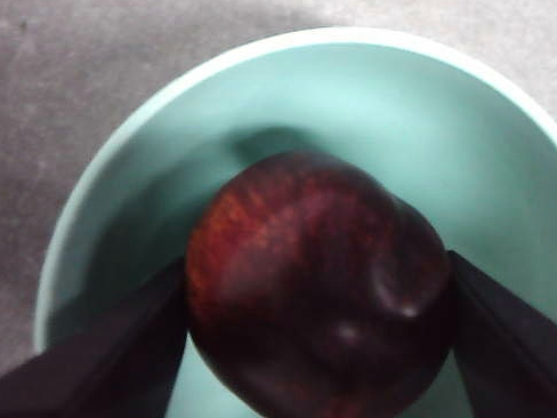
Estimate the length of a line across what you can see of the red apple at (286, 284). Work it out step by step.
Physical span: about 5.1 cm
Edge pixels: (187, 284), (450, 284)
Apparent span = 450 - 187 = 263 px
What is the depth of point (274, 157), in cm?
11.5
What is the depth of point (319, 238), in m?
0.095
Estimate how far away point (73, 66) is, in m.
0.158
